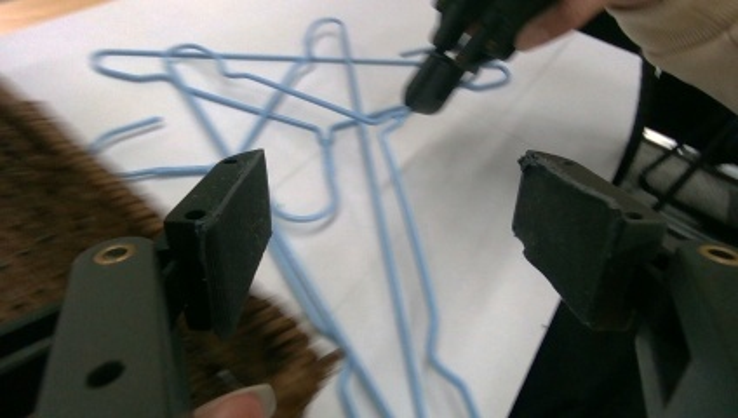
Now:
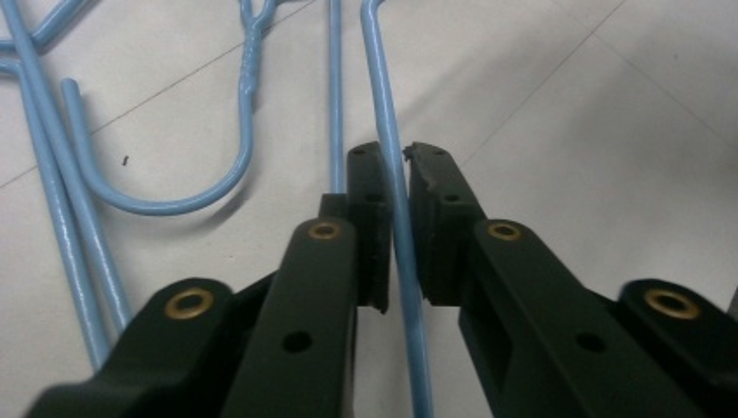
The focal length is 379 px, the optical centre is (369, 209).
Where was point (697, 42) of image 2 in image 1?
[556, 128]
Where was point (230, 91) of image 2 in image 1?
[319, 172]
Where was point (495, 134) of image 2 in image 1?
[450, 182]
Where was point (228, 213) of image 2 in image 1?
[327, 223]
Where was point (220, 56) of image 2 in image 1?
[311, 158]
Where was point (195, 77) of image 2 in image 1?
[302, 168]
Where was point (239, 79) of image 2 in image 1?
[322, 167]
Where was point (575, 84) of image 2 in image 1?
[490, 155]
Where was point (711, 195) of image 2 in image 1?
hidden
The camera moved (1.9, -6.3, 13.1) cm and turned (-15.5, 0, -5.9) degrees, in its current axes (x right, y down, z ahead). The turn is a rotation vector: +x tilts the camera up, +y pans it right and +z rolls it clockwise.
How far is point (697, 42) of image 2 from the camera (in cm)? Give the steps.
Match in image 1: (556, 128)
Lens distortion: small
Corrected for the turn = (556, 128) rotated by (15.5, 0, 5.9) degrees = (587, 34)
Disparity in x = 587 - 697 = -110 px
Pixels from centre = 587 - 369 = 218 px
Depth = (focal length * move right - pixels from centre * move ahead) / disparity = (379 * 1.9 - 218 * 13.1) / (-110) = (720.1 - 2855.8) / (-110) = -2135.7 / (-110) = 19.4 cm
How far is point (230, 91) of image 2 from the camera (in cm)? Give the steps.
Match in image 1: (319, 172)
Lens distortion: small
Corrected for the turn = (319, 172) rotated by (15.5, 0, 5.9) degrees = (325, 58)
Disparity in x = 325 - 230 = 95 px
Pixels from centre = 325 - 369 = -44 px
Depth = (focal length * move right - pixels from centre * move ahead) / disparity = (379 * 1.9 - (-44) * 13.1) / 95 = (720.1 - (-576.4)) / 95 = 1296.5 / 95 = 13.6 cm
